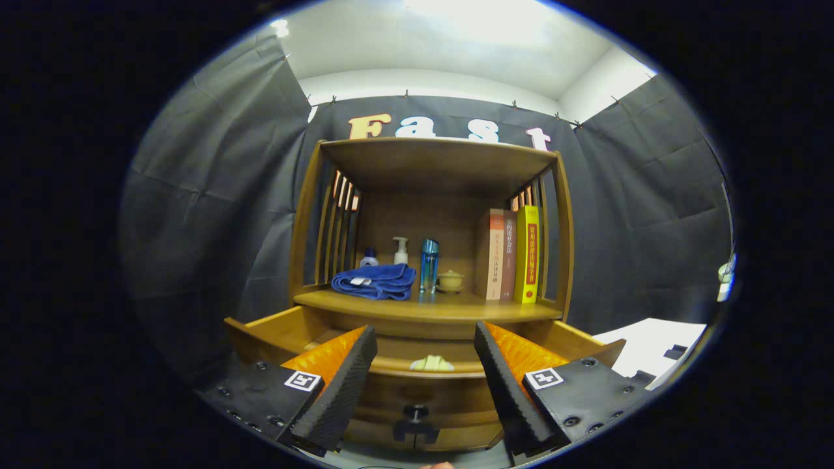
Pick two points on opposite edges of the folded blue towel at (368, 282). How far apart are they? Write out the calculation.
Actual span ≈ 21.4 cm
Endpoints: (331, 282), (413, 282)
Apparent span = 413 − 331 = 82 px
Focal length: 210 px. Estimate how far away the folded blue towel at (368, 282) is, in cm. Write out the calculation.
Depth = focal length × actual span ÷ apparent span = 210 × 21.4 ÷ 82 = 54.8 cm
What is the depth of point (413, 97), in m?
1.366
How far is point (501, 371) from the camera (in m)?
0.079
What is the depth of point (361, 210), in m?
0.823
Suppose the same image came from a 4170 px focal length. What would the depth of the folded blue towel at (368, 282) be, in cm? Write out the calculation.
Depth = focal length × actual span ÷ apparent span = 4170 × 21.4 ÷ 82 = 1088.3 cm
